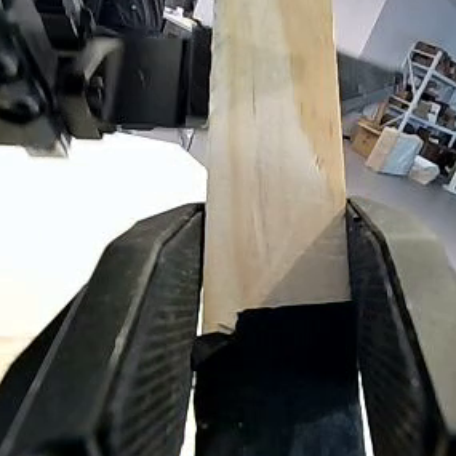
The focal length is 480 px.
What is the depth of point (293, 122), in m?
0.109
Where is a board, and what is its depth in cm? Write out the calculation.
Location: (277, 186)
Edge pixels: (210, 100), (338, 100)
Size in pixels = 338 - 210 = 128 px
Real size ≈ 2.9 cm
Depth = focal length × real size / size in pixels = 480 × 2.9 / 128 = 10.9 cm
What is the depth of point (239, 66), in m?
0.113
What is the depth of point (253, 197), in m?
0.102
